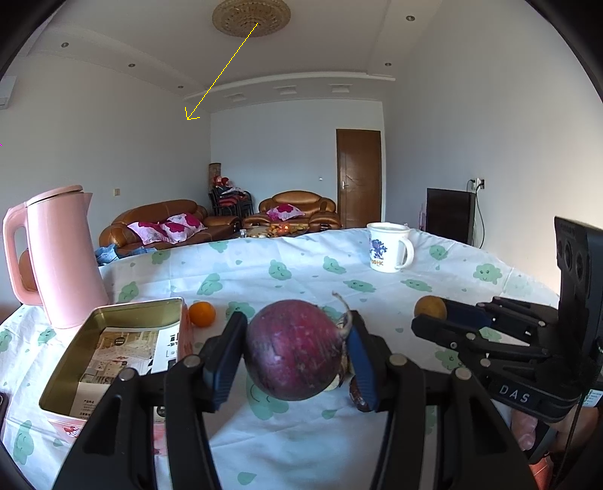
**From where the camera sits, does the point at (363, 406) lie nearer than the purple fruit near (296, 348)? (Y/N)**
N.

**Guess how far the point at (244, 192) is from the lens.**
Maybe 14.1 ft.

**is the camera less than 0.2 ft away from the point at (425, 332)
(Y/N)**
N.

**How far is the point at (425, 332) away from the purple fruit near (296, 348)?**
roughly 0.4 ft

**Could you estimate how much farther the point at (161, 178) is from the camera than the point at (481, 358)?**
Looks like 9.5 ft.

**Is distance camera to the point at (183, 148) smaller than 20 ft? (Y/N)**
Y.

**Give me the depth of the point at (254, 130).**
About 13.5 ft.

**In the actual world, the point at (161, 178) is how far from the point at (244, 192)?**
The distance is about 5.6 ft.

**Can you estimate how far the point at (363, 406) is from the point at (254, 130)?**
It comes to 16.0 ft.

